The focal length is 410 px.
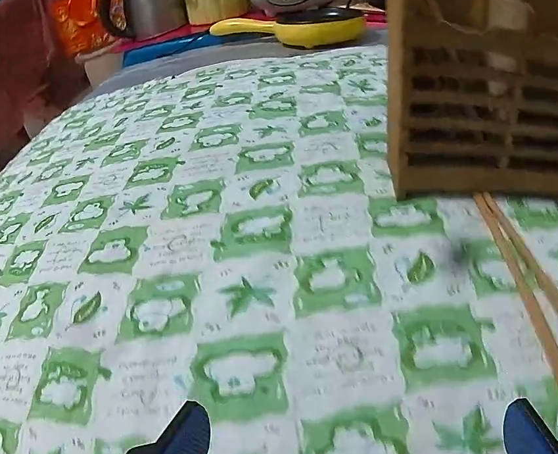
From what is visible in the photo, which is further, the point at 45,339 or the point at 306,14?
the point at 306,14

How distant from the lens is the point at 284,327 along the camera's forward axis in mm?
186

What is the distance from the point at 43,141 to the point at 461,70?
1.676 ft

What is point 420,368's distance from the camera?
158 millimetres

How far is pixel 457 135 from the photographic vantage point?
0.738 ft

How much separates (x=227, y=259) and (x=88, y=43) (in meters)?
1.97

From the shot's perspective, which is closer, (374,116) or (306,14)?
(374,116)

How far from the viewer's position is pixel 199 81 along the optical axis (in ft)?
1.67

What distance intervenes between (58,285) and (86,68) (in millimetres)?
1908

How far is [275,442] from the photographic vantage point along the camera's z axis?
14.2cm

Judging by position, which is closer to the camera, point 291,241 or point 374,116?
point 291,241

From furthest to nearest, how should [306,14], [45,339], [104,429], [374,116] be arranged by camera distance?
[306,14] > [374,116] > [45,339] > [104,429]

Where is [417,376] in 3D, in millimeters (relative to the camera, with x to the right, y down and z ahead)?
(57, 62, 155)

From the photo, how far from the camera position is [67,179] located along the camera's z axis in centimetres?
35.6

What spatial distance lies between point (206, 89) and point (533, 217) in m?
0.39

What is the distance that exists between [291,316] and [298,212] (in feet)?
0.27

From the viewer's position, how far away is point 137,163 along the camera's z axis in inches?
13.66

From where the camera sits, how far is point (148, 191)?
30.3 centimetres

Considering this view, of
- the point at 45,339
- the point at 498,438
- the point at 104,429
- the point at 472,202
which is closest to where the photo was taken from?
the point at 498,438

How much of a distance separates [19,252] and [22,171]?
0.625ft

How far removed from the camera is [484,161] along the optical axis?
232 millimetres

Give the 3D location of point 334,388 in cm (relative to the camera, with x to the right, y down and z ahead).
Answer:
(2.2, 6.7, 15.7)

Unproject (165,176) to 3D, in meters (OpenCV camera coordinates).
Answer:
(-0.092, -0.043, 0.318)
